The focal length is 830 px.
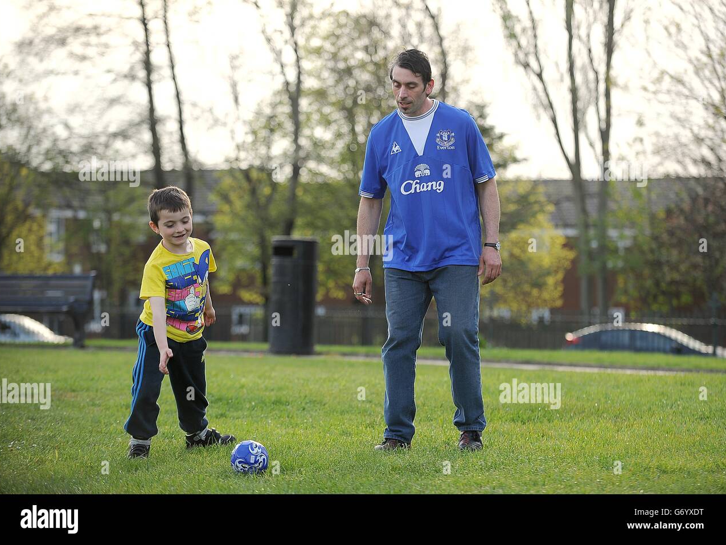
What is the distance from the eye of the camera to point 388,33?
84.2 feet

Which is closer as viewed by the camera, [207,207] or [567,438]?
[567,438]

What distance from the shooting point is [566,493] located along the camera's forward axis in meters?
3.82

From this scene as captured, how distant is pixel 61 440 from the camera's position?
5.69 meters

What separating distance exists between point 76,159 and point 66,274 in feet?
29.5

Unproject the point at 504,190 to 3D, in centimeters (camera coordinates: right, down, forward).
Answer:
(481, -278, 2832)

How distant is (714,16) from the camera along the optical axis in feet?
58.3

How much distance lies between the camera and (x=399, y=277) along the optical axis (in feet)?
16.7

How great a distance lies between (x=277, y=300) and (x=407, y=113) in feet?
29.6

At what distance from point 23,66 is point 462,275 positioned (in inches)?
854

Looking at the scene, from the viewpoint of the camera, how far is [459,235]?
4.94m

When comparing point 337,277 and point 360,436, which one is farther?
point 337,277

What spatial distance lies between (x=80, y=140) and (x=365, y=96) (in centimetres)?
858

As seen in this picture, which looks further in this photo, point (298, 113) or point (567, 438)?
point (298, 113)

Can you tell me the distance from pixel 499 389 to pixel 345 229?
1879 centimetres

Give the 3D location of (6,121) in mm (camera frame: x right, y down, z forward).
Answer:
(-11126, -4719, 25942)

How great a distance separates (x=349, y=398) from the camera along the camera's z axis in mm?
7367

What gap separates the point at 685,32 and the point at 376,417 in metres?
15.8

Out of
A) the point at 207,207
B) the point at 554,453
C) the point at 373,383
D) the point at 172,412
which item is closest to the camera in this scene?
the point at 554,453

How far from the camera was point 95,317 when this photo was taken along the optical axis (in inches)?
1352

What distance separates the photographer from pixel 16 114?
83.9ft

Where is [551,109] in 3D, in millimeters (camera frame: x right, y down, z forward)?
(6230, -5393, 27491)
